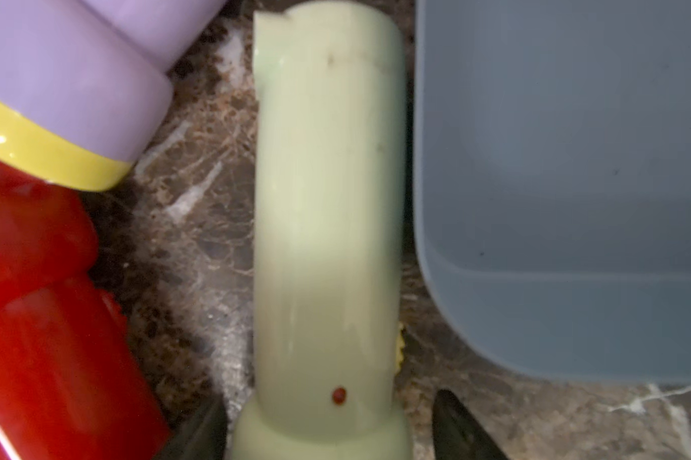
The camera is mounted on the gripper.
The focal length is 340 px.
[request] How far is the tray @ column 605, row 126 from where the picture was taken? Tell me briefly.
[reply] It's 98 mm away.
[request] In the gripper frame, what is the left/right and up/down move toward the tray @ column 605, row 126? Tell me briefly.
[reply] That's 80 mm to the right and 66 mm up.
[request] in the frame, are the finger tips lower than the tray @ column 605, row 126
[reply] Yes.
